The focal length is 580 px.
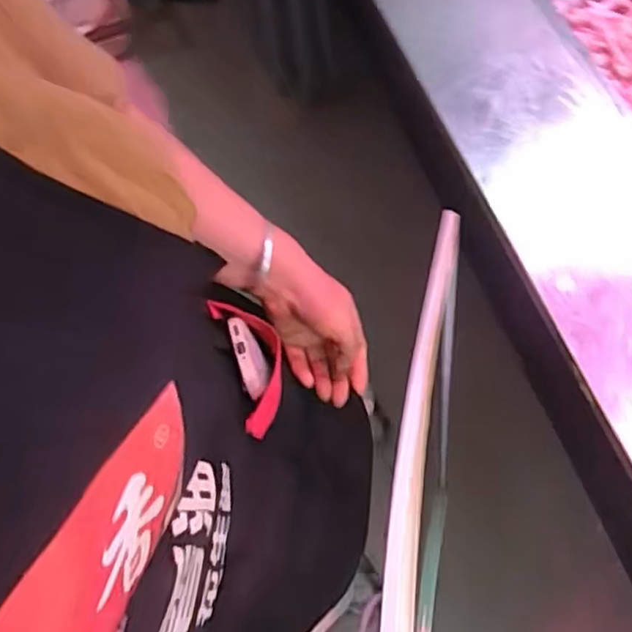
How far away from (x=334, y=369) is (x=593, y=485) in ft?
2.721

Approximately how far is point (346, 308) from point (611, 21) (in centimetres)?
76.9

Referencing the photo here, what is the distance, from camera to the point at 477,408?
1.256 metres

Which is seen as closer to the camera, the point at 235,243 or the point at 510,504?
the point at 235,243

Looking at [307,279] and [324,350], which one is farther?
[324,350]

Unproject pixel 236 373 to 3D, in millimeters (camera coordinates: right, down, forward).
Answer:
(-55, 40, 490)

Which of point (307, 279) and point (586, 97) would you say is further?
point (586, 97)

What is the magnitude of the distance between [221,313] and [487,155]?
33.1 cm

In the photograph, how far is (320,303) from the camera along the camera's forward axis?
0.556 meters

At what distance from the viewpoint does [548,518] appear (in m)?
1.232

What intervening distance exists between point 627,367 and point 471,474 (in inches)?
32.92

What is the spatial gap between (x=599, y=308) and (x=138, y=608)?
441 mm

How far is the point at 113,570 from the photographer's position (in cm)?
23.6

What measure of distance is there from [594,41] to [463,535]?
1.089m

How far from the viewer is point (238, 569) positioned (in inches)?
16.76

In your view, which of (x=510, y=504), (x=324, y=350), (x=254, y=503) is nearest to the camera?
(x=254, y=503)

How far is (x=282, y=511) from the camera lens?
48.8 cm

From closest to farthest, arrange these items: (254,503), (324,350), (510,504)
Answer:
(254,503) < (324,350) < (510,504)

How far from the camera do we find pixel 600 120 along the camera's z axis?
2.063 feet

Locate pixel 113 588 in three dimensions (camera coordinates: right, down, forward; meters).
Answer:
(-0.064, 0.090, 0.239)

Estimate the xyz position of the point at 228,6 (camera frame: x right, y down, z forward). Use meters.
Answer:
(-0.234, -0.858, 1.566)

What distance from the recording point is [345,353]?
591 millimetres

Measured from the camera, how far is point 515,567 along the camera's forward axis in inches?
52.69
